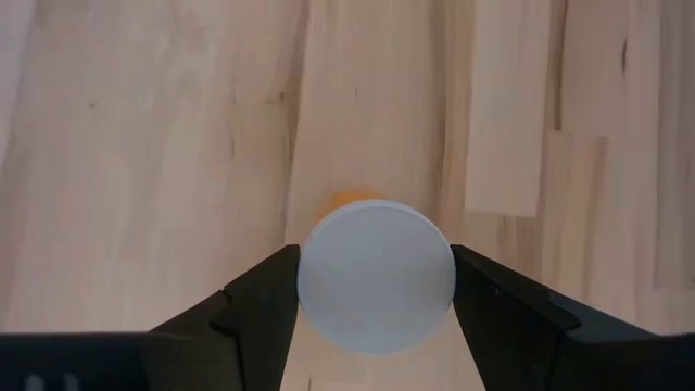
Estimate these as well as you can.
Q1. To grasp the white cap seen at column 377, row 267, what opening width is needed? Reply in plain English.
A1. Edge to edge, the white cap seen at column 377, row 267 spans 4.2 cm.

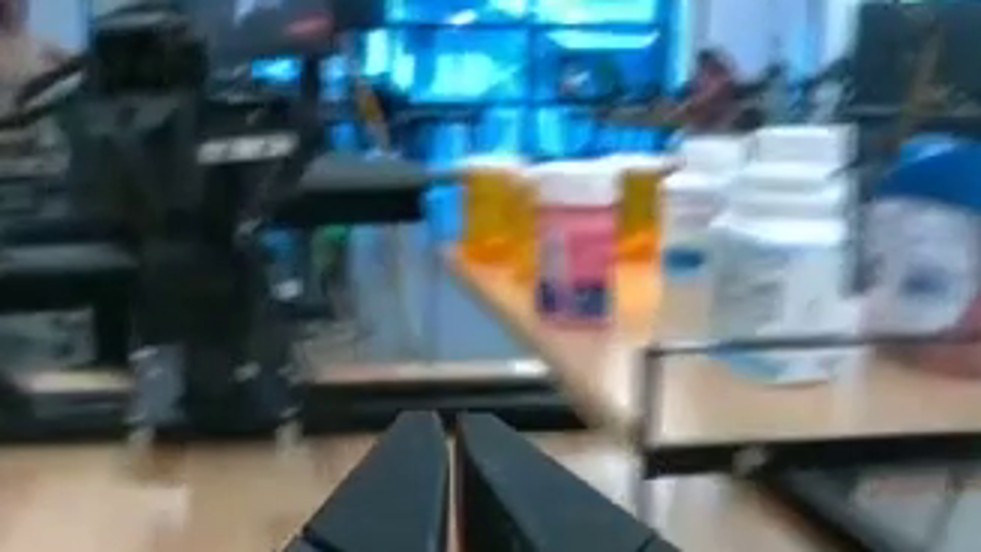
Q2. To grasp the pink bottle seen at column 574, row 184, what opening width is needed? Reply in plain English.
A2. Edge to edge, the pink bottle seen at column 574, row 184 spans 3.6 cm.

